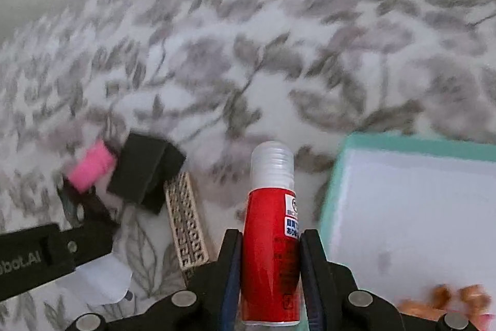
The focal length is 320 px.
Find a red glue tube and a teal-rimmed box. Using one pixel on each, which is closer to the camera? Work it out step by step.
Red glue tube: pixel (272, 300), depth ≈ 10.5 cm
Teal-rimmed box: pixel (404, 146), depth ≈ 17.0 cm
Comparison: 10.5 < 17.0
Closer: red glue tube
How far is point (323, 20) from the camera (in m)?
0.272
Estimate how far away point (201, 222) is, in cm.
19.4
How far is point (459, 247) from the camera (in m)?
0.154
